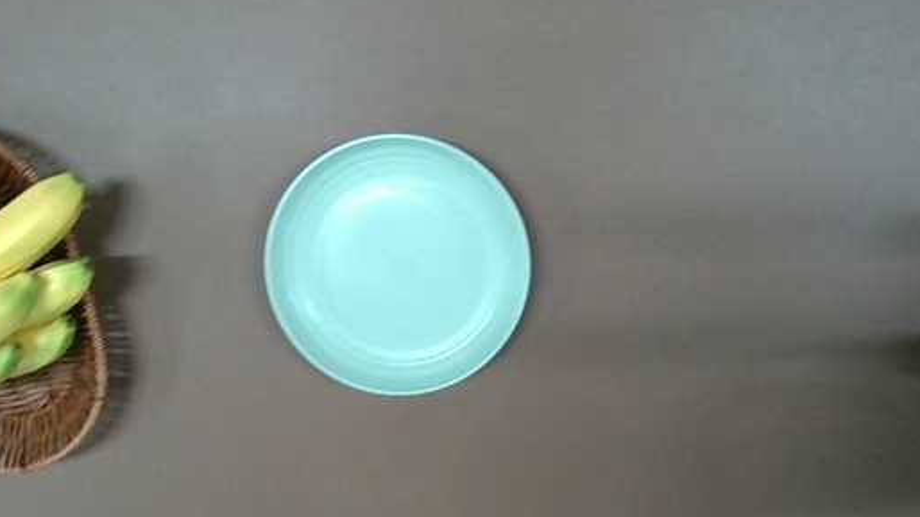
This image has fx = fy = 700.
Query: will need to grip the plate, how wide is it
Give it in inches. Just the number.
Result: 7.9
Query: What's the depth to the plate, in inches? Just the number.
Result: 21.3
